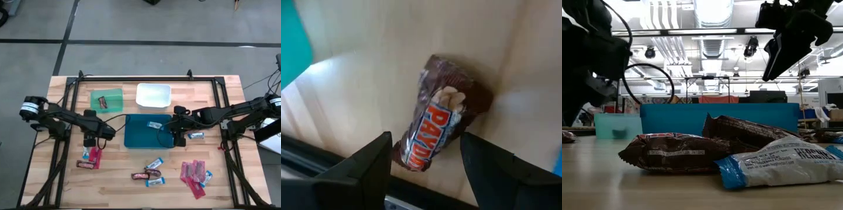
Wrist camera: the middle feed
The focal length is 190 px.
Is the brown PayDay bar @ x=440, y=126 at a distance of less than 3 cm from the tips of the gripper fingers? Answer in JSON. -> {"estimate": true}
